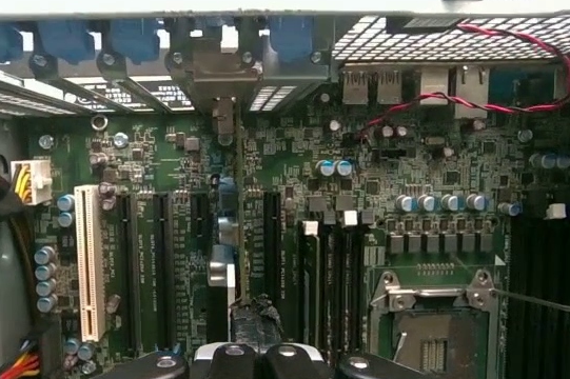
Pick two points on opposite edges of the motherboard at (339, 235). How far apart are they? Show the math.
Actual span ≈ 27.3 cm
Edges: (36, 225), (508, 241)
Span in pixels = √((508 − 36)² + (241 − 225)²) = 472 px
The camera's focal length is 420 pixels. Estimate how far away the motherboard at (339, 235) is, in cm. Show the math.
Distance = focal length × actual span ÷ span in pixels = 420 × 27.3 ÷ 472 = 24.3 cm
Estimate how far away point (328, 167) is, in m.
0.23
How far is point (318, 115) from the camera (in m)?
0.23
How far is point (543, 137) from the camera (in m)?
0.23
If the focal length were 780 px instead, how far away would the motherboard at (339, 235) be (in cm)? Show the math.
Distance = focal length × actual span ÷ span in pixels = 780 × 27.3 ÷ 472 = 45.1 cm
